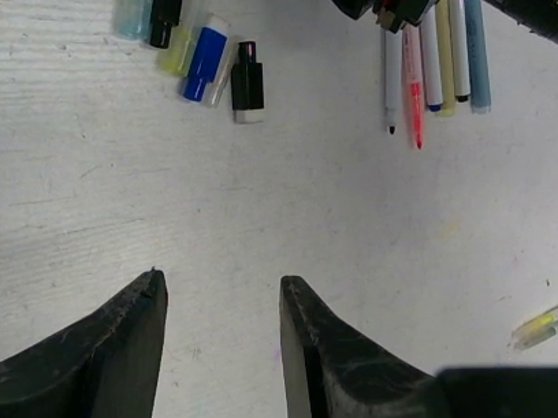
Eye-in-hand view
What's the range from the camera to the spot at pixel (473, 306)? [millimeters]
Answer:
It's about 452 millimetres away.
How far away from the viewer does the spot at pixel (550, 202) sit? [millimeters]
Answer:
Depth: 497 millimetres.
What's the camera depth reading for the spot at pixel (126, 383)? [millimeters]
Answer:
The depth is 99 millimetres.
